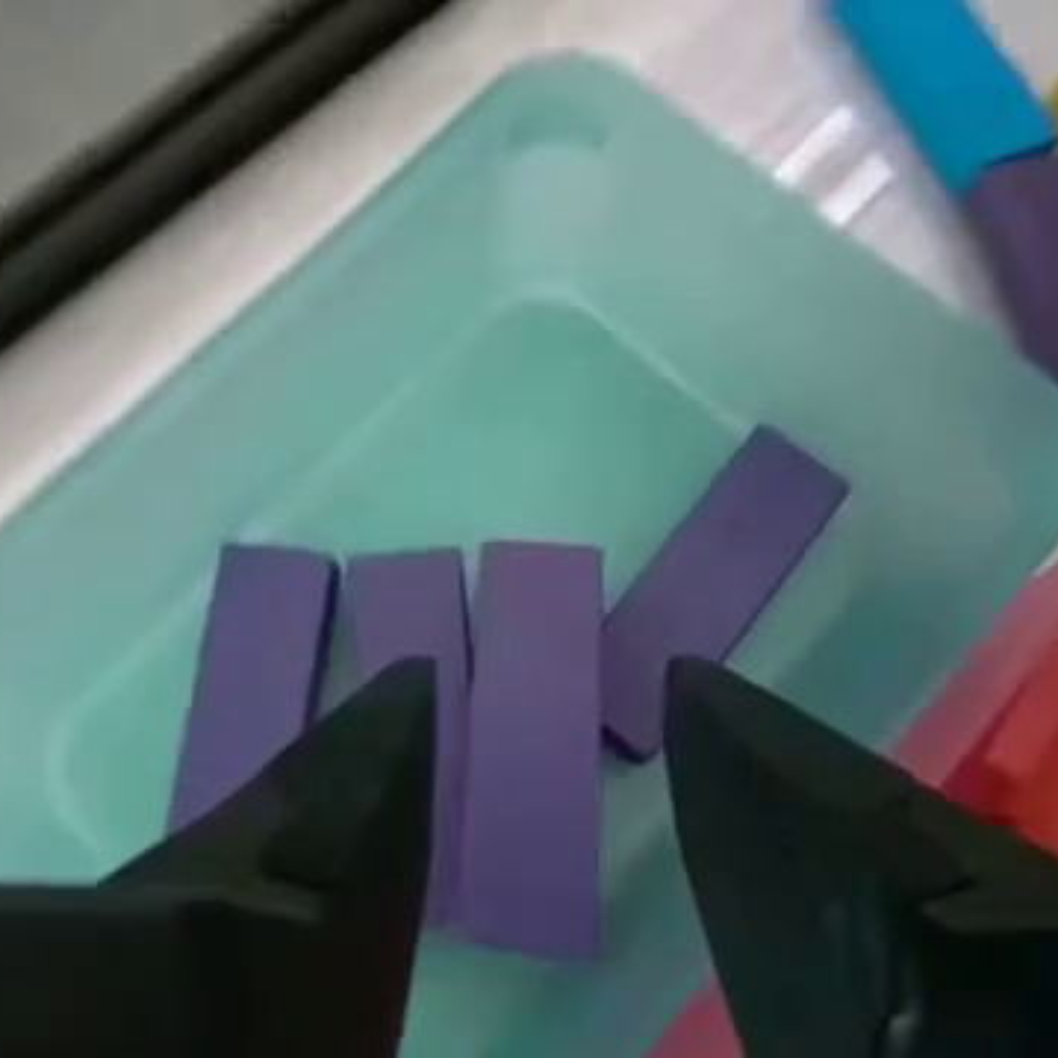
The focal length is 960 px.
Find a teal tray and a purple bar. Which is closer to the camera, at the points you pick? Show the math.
Teal tray: pixel (582, 305), depth ≈ 23.5 cm
Purple bar: pixel (685, 614), depth ≈ 20.0 cm
Compare the depths: 20.0 < 23.5
Closer: purple bar
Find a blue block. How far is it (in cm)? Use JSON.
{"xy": [974, 116], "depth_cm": 23.6}
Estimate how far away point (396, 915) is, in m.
0.079
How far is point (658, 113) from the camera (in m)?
0.178
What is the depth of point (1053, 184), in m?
0.230
